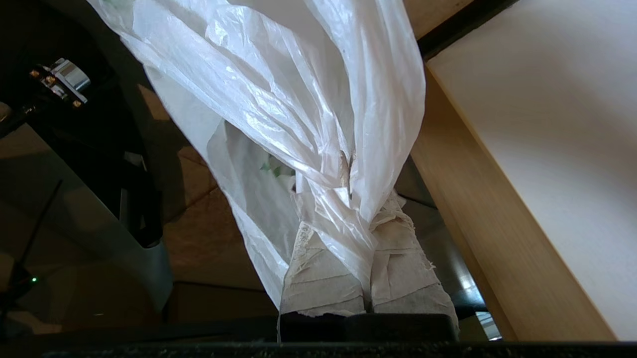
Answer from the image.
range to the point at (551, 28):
476 millimetres
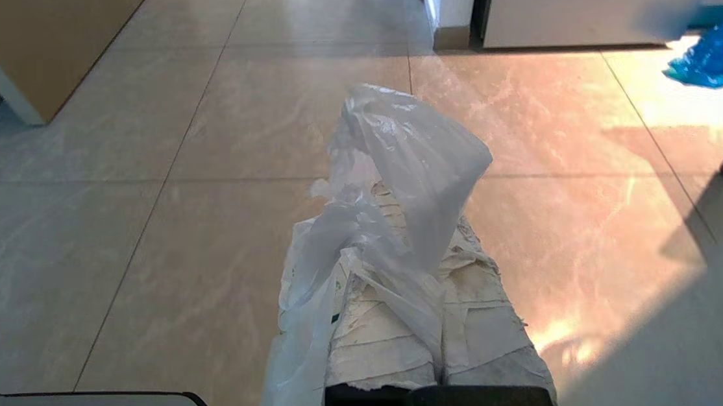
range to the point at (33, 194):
1019 millimetres
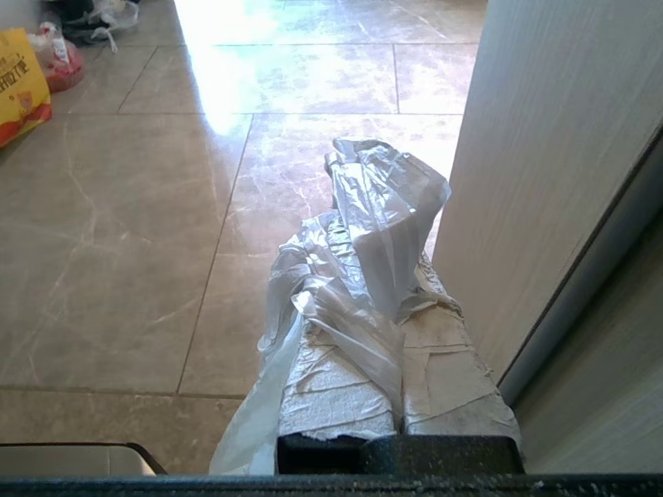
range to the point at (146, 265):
931 millimetres
